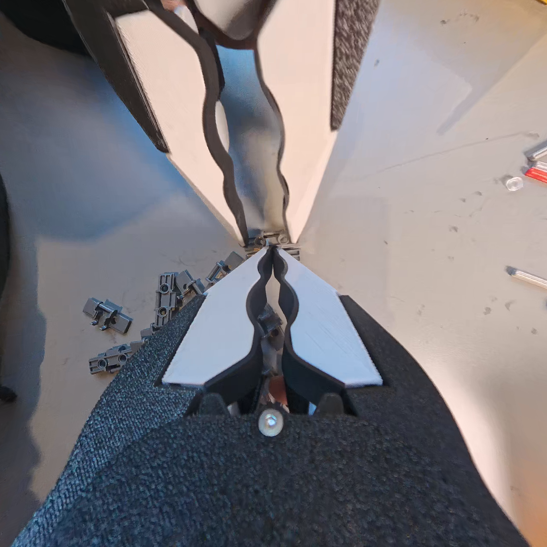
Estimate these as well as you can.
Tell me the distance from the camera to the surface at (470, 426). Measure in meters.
0.139
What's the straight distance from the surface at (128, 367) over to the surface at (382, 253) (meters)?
0.149
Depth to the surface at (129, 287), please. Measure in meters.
0.173
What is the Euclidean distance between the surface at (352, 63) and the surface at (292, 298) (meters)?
0.086
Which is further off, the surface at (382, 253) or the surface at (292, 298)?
surface at (382, 253)
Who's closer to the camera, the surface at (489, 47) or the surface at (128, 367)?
surface at (128, 367)
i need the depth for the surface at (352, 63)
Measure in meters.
0.077
